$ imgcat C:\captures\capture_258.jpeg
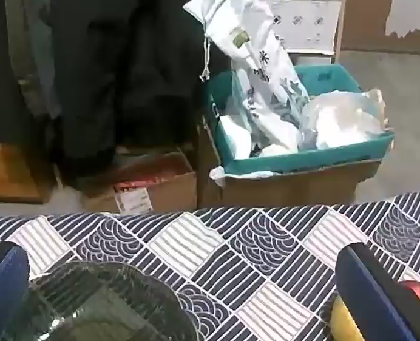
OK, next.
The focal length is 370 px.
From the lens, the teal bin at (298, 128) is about 72.2 centimeters away.
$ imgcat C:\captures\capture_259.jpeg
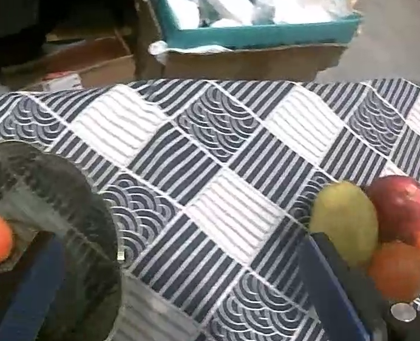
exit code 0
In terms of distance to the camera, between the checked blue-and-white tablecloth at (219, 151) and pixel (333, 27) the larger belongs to pixel (333, 27).
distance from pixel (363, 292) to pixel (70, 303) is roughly 26.3 centimeters
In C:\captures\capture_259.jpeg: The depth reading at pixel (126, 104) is 37.4 centimeters.
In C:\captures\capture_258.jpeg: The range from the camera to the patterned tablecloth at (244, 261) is 46.8 centimeters.
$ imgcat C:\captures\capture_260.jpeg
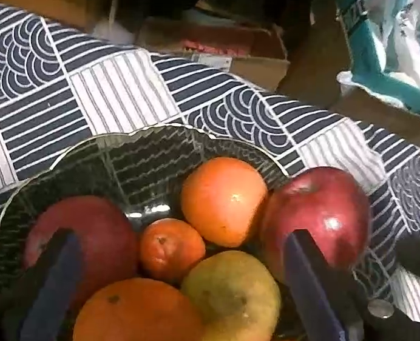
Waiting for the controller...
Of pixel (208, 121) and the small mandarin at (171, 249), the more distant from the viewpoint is pixel (208, 121).
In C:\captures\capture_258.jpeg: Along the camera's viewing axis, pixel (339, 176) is 72.4 centimeters out.
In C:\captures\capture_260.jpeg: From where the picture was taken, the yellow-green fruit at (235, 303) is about 19.2 centimeters away.
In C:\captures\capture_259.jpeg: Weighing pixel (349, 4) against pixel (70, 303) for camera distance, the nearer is pixel (70, 303).
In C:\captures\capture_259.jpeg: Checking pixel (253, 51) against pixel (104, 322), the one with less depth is pixel (104, 322).
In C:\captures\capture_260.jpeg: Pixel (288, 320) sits 26.4 centimeters from the camera.
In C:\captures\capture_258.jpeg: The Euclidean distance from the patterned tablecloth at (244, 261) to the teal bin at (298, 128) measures 34.8 centimeters.
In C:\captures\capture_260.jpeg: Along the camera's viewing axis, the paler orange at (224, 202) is 23.5 centimeters out.
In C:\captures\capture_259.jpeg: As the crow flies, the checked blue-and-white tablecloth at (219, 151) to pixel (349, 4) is 39.4 centimeters.
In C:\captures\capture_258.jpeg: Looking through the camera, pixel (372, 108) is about 66.4 centimeters away.
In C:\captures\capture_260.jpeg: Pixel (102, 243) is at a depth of 20.1 centimeters.
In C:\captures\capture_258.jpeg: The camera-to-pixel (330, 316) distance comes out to 42.7 centimeters.
